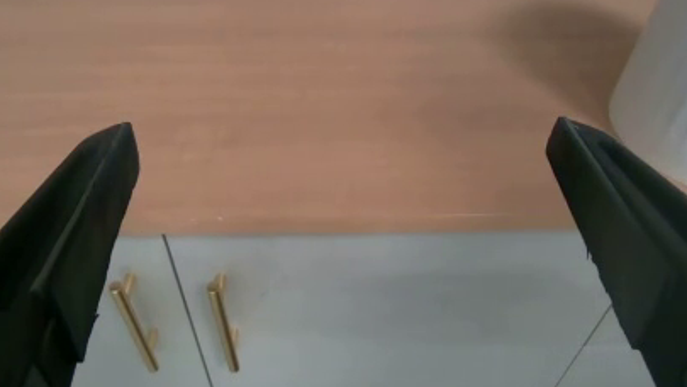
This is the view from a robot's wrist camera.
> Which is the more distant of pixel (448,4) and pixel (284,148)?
Pixel (448,4)
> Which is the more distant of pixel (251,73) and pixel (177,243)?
Pixel (251,73)
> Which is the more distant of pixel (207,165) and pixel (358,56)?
Pixel (358,56)
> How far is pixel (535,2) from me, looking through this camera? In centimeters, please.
About 65.8 cm
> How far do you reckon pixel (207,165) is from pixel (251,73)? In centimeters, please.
About 13.4 cm
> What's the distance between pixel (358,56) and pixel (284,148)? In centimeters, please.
About 15.6 cm
